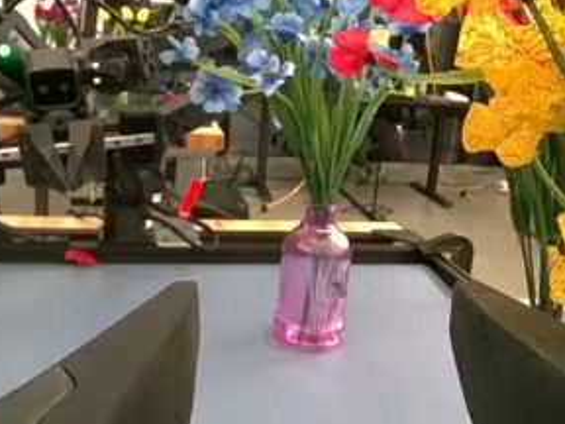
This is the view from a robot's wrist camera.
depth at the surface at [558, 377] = 7.5 centimetres
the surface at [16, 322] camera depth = 57.4 centimetres
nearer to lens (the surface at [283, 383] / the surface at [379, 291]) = The surface at [283, 383]
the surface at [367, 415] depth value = 47.4 centimetres
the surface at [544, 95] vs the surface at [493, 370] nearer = The surface at [493, 370]
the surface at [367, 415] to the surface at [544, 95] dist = 37.9 centimetres
